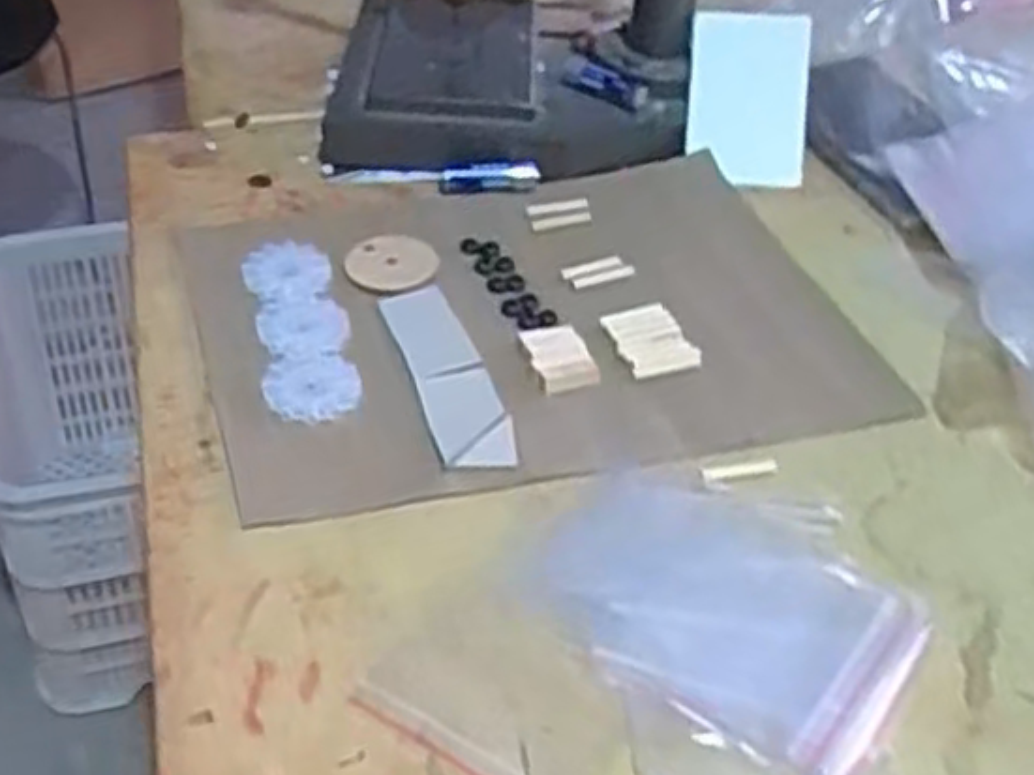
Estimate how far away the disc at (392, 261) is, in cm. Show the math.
Endpoints: (344, 271), (439, 258)
True size: about 4.5 cm
Size in the image = sqrt((439 - 344)^2 + (271 - 258)^2) = 96 px
Focal length: about 1220 px
Depth = focal length * true size / size in the image = 1220 * 4.5 / 96 = 57.2 cm
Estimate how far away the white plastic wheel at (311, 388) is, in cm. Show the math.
Endpoints: (260, 388), (362, 388)
True size: about 4.1 cm
Size in the image = 362 - 260 = 102 px
Depth = focal length * true size / size in the image = 1220 * 4.1 / 102 = 49.0 cm
